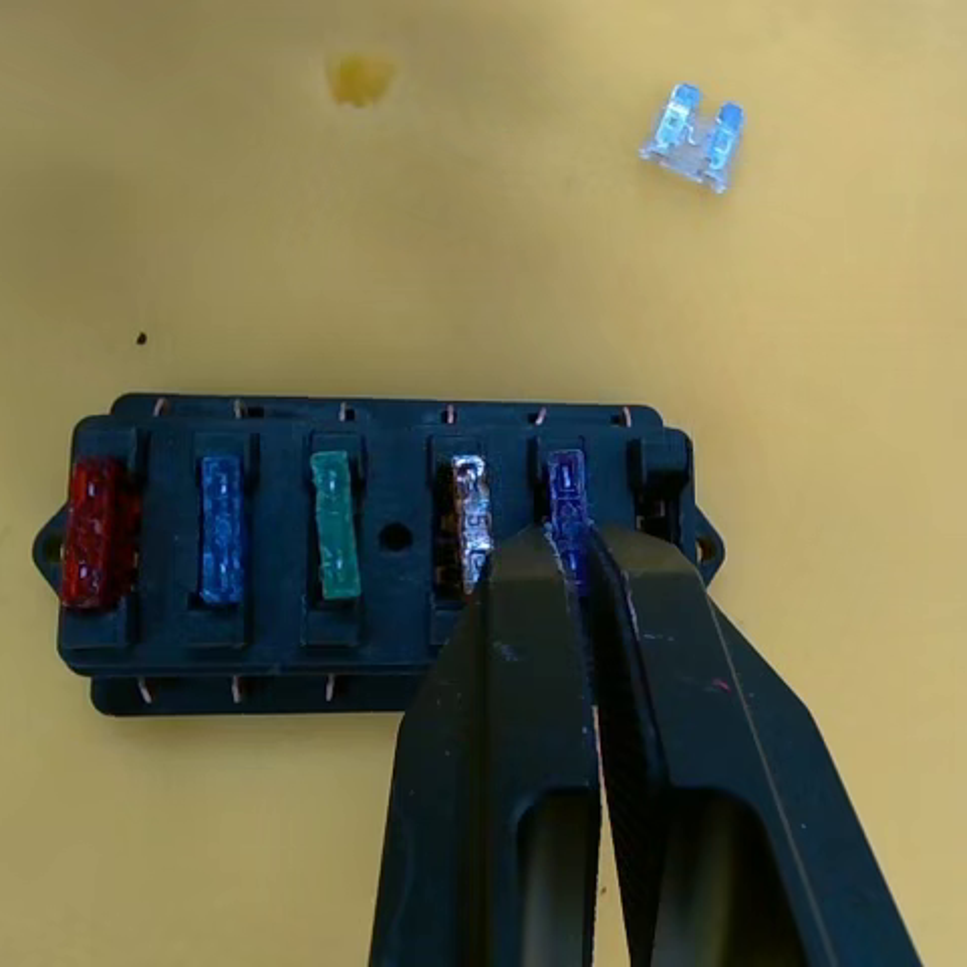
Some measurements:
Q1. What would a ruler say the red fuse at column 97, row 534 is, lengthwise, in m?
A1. 0.019 meters.

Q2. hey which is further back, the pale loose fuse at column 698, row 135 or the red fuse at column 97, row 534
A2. The pale loose fuse.

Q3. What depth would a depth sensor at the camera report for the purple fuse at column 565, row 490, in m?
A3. 0.115 meters.

